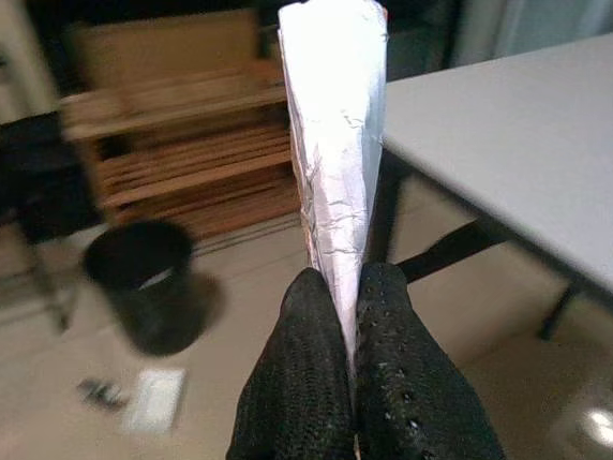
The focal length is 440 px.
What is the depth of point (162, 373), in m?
0.981
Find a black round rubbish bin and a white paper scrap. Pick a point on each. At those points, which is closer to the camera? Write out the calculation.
Black round rubbish bin: pixel (157, 297), depth ≈ 91.1 cm
White paper scrap: pixel (333, 40), depth ≈ 9.2 cm
Compare the depths: 9.2 < 91.1
Closer to the camera: white paper scrap
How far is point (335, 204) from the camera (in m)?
0.085
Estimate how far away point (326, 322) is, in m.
0.072
